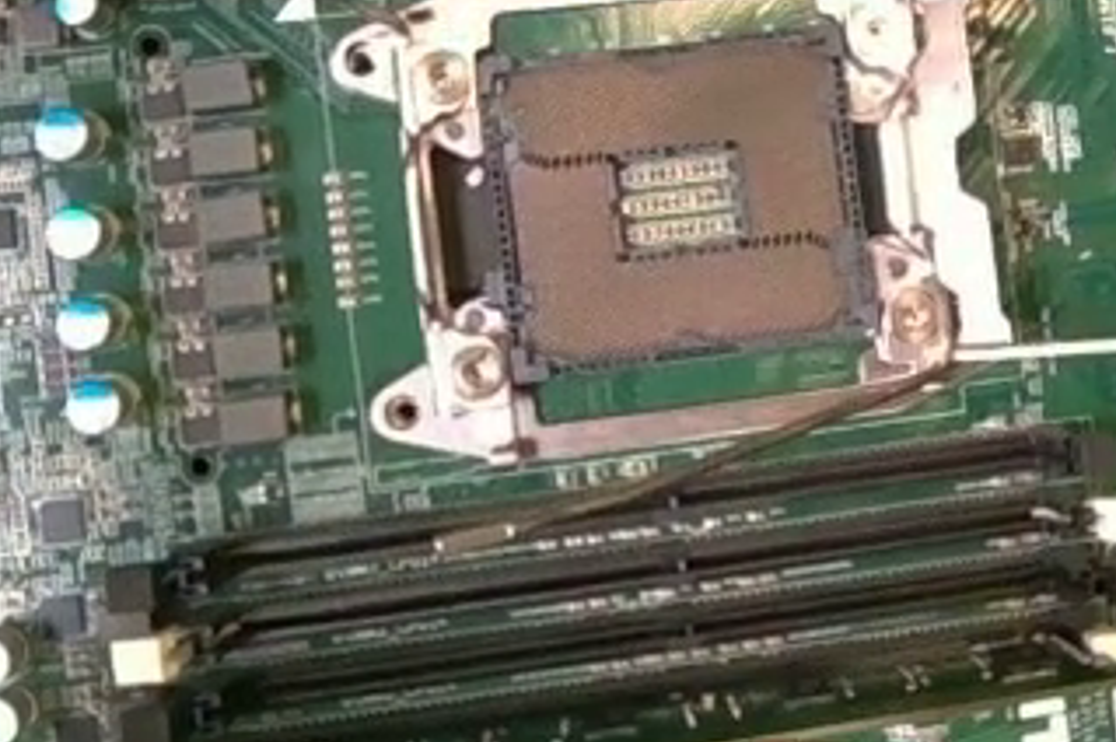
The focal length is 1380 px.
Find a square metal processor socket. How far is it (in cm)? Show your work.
Position in the image: (680, 197)
Edge pixels: (501, 217), (856, 177)
Size in pixels = sqrt((856 - 501)**2 + (217 - 177)**2) = 357 px
Physical size ~ 5.8 cm
Depth = focal length * physical size / size in pixels = 1380 * 5.8 / 357 = 22.4 cm
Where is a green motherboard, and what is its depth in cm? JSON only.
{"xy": [253, 159], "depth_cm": 21.3}
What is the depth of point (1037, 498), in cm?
22.7
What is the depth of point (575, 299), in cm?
22.2
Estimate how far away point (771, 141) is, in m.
0.226
